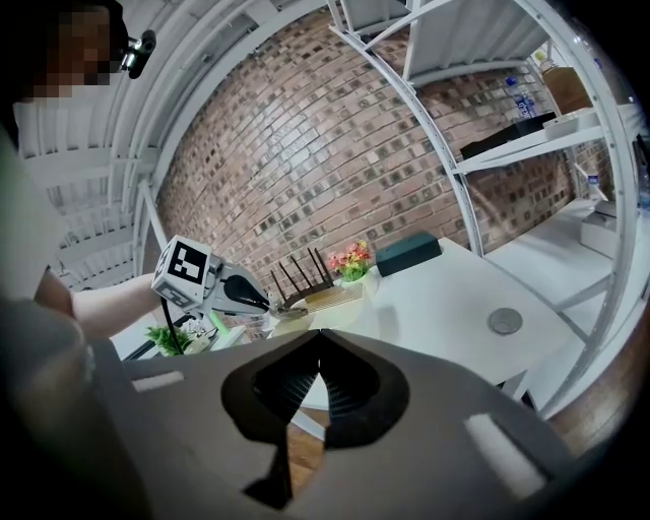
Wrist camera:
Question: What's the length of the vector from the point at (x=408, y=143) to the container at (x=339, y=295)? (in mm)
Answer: approximately 650 millimeters

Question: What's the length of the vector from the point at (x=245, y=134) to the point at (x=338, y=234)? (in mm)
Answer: approximately 780 millimeters

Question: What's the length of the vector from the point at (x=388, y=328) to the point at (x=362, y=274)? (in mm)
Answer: approximately 197 millimeters

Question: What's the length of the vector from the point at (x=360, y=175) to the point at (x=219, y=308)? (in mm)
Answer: approximately 665 millimeters

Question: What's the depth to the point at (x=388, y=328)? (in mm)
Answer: approximately 322 millimeters

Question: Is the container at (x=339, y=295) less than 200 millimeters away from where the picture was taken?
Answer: nope

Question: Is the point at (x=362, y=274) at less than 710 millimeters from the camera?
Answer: yep

